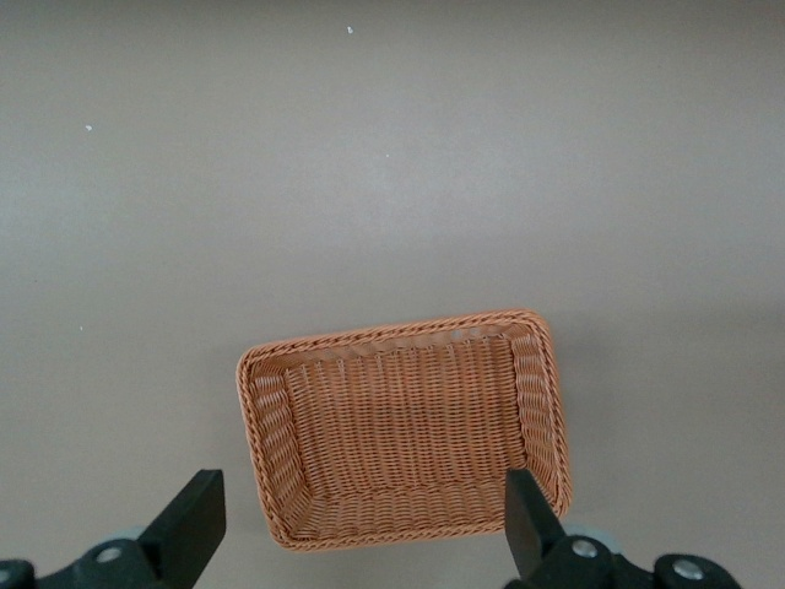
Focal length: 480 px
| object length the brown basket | 34.0cm |
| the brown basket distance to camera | 57.2cm |
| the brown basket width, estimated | 23.7cm |
